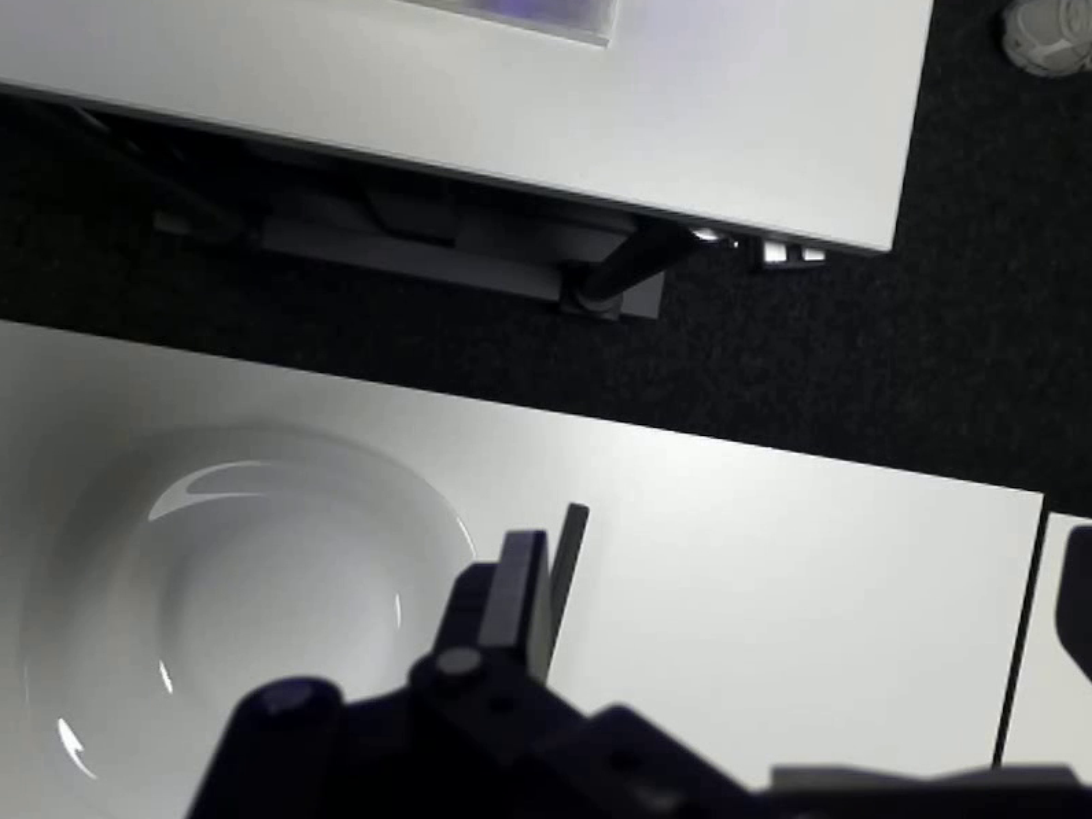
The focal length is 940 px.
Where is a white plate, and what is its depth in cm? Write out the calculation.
Location: (258, 554)
Edge pixels: (30, 723), (412, 473)
Size in pixels = √((412 - 30)² + (723 - 473)²) = 457 px
Physical size ≈ 23.4 cm
Distance = focal length × physical size / size in pixels = 940 × 23.4 / 457 = 48.1 cm
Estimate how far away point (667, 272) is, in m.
1.323
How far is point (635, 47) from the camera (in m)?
0.507
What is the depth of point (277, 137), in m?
0.487
